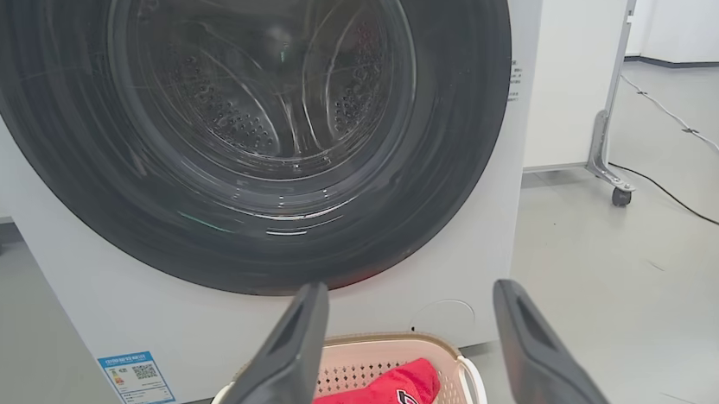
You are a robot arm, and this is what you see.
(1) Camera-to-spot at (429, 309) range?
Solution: Its depth is about 61 cm.
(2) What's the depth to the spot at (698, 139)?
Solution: The depth is 158 cm.
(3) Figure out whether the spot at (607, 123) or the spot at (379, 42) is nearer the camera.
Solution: The spot at (379, 42) is nearer.
